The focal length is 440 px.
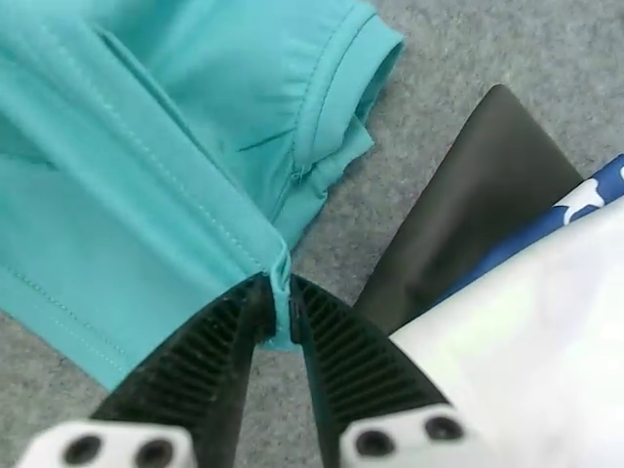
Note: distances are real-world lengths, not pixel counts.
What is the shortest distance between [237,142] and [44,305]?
107mm

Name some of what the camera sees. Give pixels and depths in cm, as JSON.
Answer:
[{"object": "black shirt", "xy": [468, 205], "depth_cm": 19.6}]

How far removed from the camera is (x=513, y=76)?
0.228 meters

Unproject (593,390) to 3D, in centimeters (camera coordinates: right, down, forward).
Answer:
(11.1, 6.2, 17.1)

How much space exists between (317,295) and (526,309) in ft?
0.305

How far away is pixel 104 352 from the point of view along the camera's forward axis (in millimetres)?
192

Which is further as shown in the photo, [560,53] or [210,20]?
[560,53]

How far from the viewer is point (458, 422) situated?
0.077 meters

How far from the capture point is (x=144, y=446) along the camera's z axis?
0.072 meters

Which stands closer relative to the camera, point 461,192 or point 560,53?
point 461,192

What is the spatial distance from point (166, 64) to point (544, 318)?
0.175 meters

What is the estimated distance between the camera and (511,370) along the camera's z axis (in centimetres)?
16.5

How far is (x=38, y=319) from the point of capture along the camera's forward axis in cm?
18.9

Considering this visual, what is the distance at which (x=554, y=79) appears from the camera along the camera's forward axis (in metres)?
0.233

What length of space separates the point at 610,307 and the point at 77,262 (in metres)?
0.215

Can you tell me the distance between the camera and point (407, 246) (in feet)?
0.632

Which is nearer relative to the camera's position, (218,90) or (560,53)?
(218,90)

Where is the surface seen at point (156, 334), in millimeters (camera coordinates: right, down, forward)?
(-64, 45, 190)
